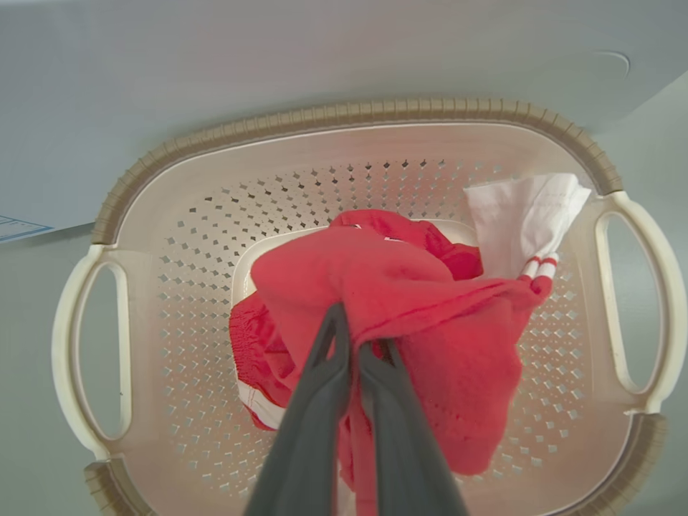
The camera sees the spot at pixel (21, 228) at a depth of 0.222 m.
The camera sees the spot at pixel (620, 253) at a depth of 0.366 m.
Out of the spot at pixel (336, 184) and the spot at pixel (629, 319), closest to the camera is the spot at pixel (336, 184).
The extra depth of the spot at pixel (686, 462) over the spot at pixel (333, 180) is 0.116 m.
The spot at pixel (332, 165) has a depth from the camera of 0.219 m.
